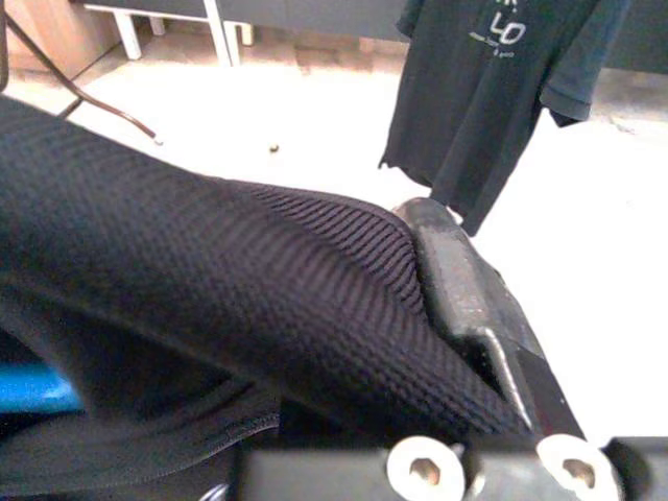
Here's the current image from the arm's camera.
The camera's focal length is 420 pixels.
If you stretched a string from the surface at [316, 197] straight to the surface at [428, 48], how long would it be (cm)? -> 79.5
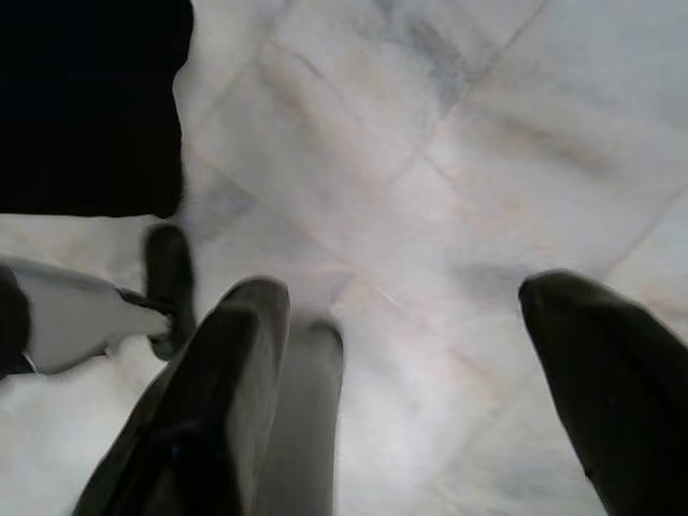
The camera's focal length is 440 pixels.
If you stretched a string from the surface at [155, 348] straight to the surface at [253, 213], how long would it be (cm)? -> 23.6
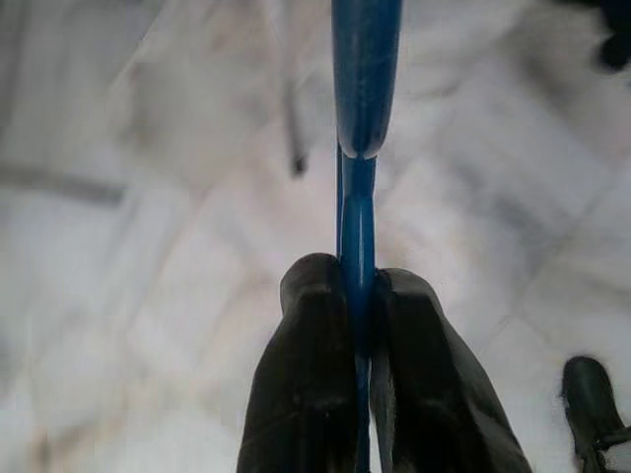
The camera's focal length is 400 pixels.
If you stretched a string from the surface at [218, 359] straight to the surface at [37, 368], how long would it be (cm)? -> 36.8
